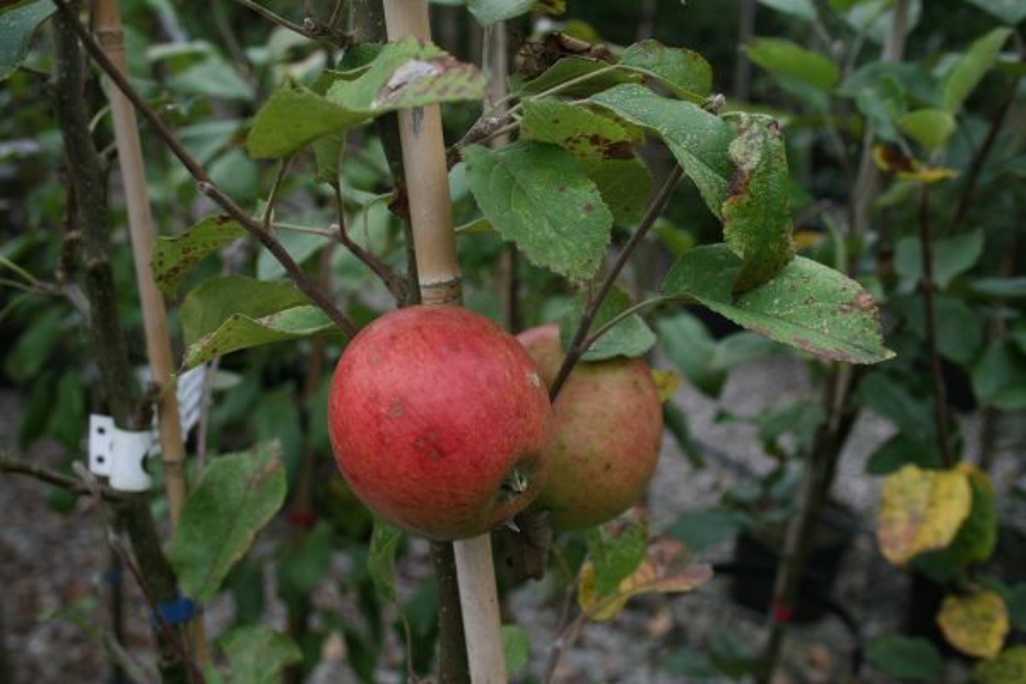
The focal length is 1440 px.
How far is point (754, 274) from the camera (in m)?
0.464
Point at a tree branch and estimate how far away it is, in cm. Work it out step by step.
Location: (611, 281)
Edge pixels: (549, 397), (678, 166)
Size in pixels = sqrt((678 - 549)^2 + (397 - 166)^2) = 265 px
Real size ≈ 9.4 cm
Depth = focal length * real size / size in pixels = 1440 * 9.4 / 265 = 51.1 cm
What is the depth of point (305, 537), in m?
1.081
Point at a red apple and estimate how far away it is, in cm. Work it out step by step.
Location: (440, 421)
Edge pixels: (380, 317), (498, 524)
Size in pixels = sqrt((498 - 380)^2 + (524 - 317)^2) = 238 px
Real size ≈ 7.5 cm
Depth = focal length * real size / size in pixels = 1440 * 7.5 / 238 = 45.4 cm
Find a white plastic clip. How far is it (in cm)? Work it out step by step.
Location: (139, 445)
Edge pixels: (94, 474), (206, 378)
Size in pixels = sqrt((206 - 94)^2 + (474 - 378)^2) = 148 px
Real size ≈ 6.4 cm
Depth = focal length * real size / size in pixels = 1440 * 6.4 / 148 = 62.3 cm
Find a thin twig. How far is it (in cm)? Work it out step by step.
Location: (932, 324)
Edge pixels: (922, 187), (946, 464)
Size in pixels = sqrt((946 - 922)^2 + (464 - 187)^2) = 278 px
Real size ≈ 16.5 cm
Depth = focal length * real size / size in pixels = 1440 * 16.5 / 278 = 85.5 cm
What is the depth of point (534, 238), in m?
0.452
